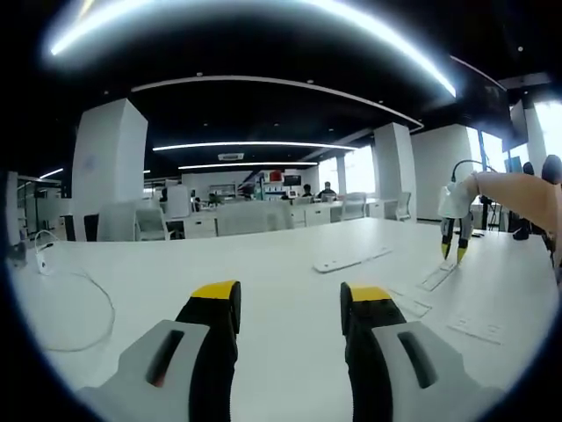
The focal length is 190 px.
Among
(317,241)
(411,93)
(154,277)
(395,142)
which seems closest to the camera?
(154,277)

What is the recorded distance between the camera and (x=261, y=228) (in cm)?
111.7

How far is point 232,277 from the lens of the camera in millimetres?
436

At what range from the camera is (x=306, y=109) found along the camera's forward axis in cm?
352.4

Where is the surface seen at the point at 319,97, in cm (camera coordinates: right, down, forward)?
(59.6, -210.2, 306.0)

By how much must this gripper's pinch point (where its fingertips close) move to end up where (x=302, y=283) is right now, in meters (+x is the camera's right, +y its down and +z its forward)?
(0.036, 0.125, 0.275)

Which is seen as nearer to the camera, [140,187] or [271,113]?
[140,187]

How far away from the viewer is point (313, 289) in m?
0.365

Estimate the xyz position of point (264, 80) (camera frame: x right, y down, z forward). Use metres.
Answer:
(-0.360, -1.957, 2.361)

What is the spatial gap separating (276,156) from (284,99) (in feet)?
7.255

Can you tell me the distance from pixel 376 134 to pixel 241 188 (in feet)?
12.724

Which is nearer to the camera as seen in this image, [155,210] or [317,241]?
[317,241]

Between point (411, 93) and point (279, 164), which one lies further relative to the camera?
point (279, 164)

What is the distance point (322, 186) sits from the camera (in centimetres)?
530.2

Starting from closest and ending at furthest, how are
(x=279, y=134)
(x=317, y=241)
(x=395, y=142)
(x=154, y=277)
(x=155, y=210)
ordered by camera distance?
(x=154, y=277)
(x=317, y=241)
(x=155, y=210)
(x=395, y=142)
(x=279, y=134)

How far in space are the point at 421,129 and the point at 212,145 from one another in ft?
19.623

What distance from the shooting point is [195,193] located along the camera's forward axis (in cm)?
488.3

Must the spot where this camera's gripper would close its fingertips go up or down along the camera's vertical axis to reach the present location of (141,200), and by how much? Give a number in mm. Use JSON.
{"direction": "up", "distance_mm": 135}

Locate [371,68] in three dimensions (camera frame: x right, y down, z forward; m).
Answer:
(1.301, -2.154, 2.041)

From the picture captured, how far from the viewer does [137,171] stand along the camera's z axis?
2.502 m

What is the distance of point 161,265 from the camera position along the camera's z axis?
476mm

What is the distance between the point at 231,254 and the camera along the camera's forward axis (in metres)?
0.642

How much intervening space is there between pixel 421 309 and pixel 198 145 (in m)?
5.371

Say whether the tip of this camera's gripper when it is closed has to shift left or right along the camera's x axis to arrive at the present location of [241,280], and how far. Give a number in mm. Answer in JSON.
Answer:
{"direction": "left", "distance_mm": 111}

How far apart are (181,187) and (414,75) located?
400.8 centimetres

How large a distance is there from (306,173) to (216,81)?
3.552m

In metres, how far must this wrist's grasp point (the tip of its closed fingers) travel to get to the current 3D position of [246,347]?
0.159
